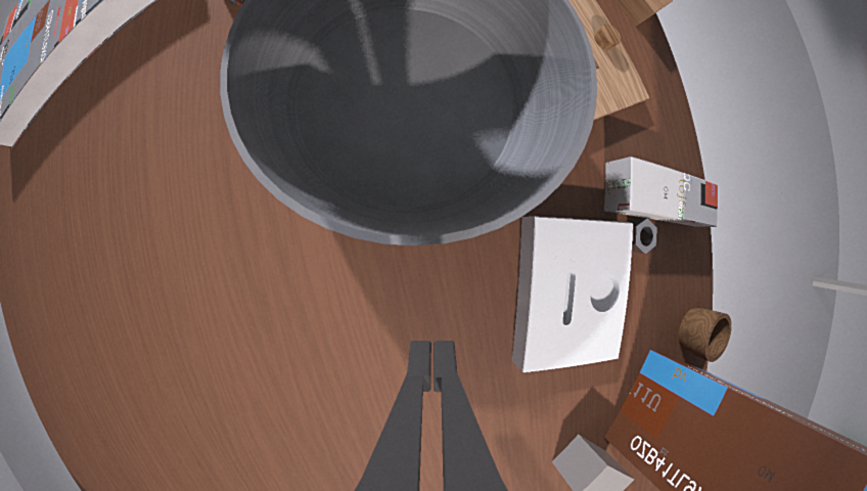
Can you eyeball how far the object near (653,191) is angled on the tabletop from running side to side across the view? 5 degrees.
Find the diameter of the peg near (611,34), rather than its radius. 15 mm.
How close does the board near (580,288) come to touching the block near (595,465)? 66 mm.
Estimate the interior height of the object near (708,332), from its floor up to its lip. 29 mm.
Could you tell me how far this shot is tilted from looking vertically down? 9 degrees.
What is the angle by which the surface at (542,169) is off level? 84 degrees.
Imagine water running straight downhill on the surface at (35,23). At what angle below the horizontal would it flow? 0 degrees.
